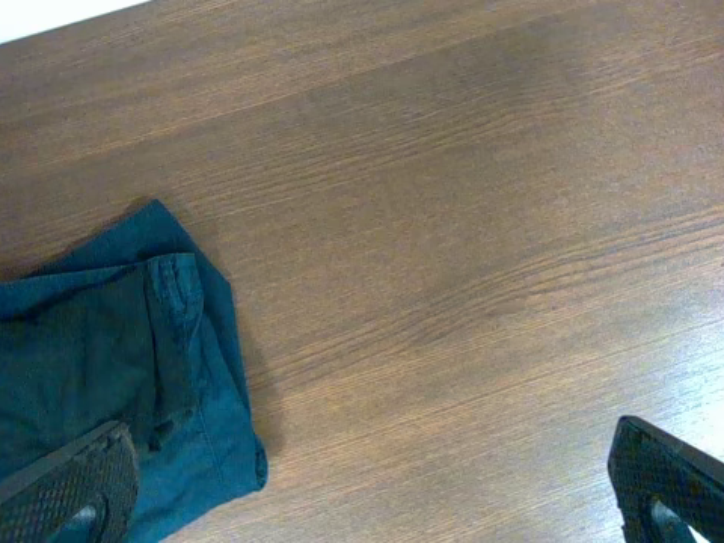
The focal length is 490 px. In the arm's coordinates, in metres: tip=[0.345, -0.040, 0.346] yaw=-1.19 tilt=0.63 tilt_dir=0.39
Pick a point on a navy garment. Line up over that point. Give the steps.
Navy garment: at (61, 379)
Going straight down, the gripper lands at: (377, 378)
Offset right in the image ~ -0.251 m
Offset up in the image ~ -0.002 m
Image right, in the arm's axes = (cos(yaw), sin(yaw)) = (cos(-1.19), sin(-1.19)) = (0.372, -0.928)
Image up, in the arm's axes = (-sin(yaw), cos(yaw)) = (0.928, 0.372)
Move = offset right * image right + offset up * image up = -0.251 * (0.372, -0.928) + (-0.002) * (0.928, 0.372) = (-0.095, 0.232) m
Goal = tip + move = (0.345, -0.040) + (-0.095, 0.232) = (0.250, 0.192) m
Length of the move = sqrt((-0.095)**2 + 0.232**2) = 0.251 m
Lined up to begin with (within 0.02 m)? 0.251 >= 0.02, so no
